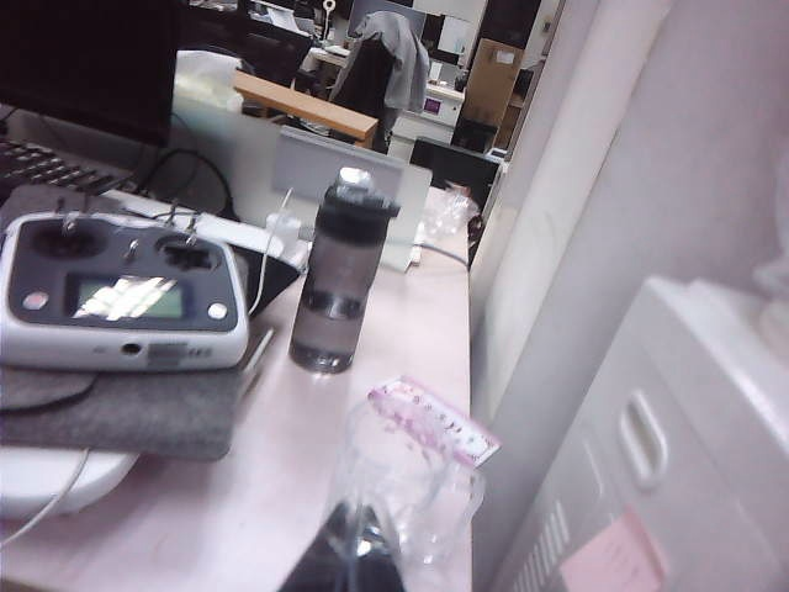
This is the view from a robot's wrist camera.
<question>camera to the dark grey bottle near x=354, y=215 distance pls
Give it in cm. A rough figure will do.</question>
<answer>About 51 cm.</answer>
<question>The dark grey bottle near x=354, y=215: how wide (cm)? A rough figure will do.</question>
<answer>6 cm</answer>
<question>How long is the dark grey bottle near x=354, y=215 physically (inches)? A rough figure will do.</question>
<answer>I'd say 8 in.</answer>
